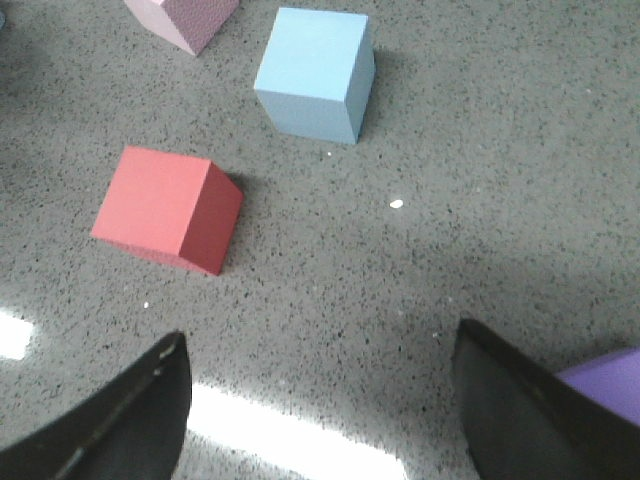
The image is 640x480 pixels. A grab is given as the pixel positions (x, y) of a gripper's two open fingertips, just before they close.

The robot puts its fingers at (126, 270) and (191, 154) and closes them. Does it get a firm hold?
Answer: Yes

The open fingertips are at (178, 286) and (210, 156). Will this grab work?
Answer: Yes

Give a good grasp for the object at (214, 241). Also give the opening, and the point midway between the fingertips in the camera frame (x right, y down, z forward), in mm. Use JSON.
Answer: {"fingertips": [[139, 273], [194, 155]], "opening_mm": 86, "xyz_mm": [-98, -10, 325]}

